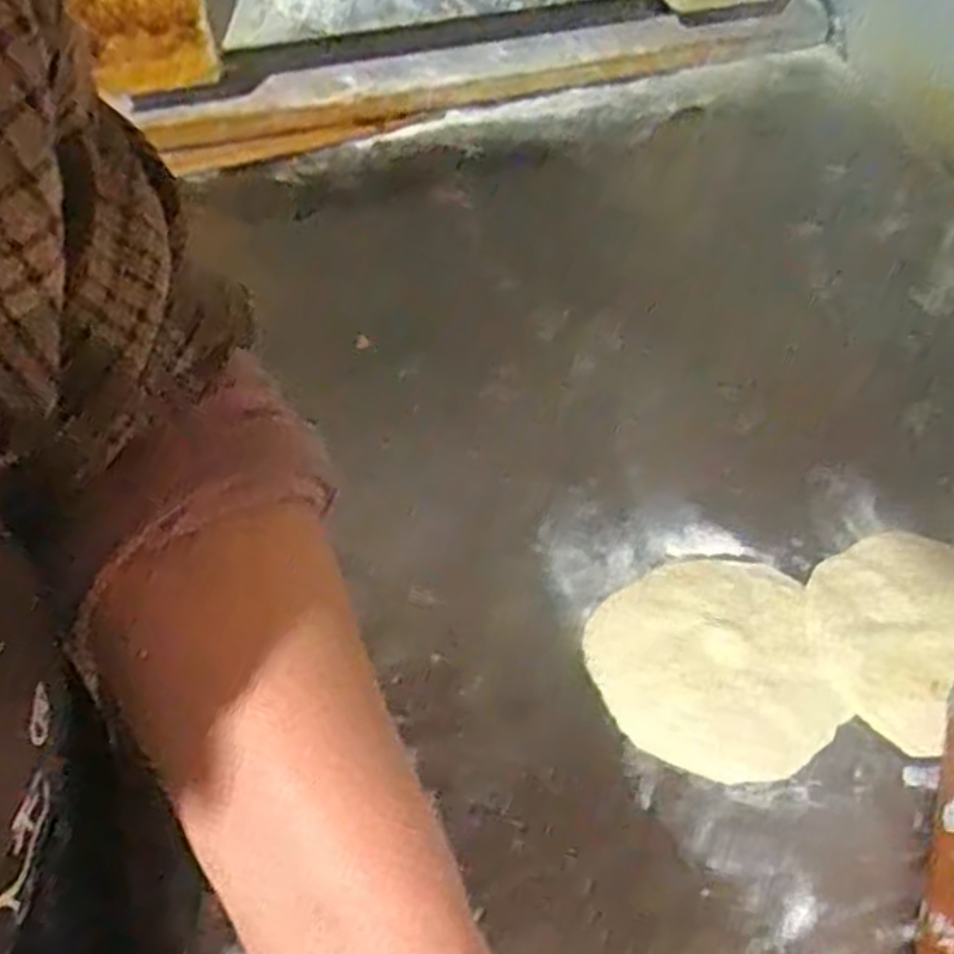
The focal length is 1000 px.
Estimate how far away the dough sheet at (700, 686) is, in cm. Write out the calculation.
Opposite edges: (585, 667), (829, 667)
Physical span ≈ 11.3 cm
Span in the image = 829 − 585 = 244 px
Distance from the camera = focal length × physical span / span in the image = 1000 × 11.3 / 244 = 46.3 cm
